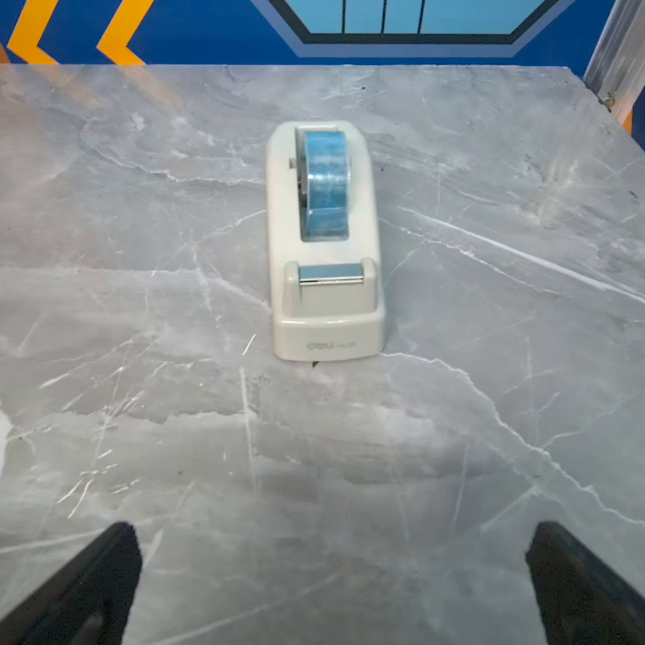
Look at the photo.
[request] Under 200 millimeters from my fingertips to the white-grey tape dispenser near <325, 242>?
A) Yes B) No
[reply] A
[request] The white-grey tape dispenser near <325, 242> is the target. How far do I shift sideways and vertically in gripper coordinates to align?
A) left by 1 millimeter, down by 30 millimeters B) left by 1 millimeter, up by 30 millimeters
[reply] B
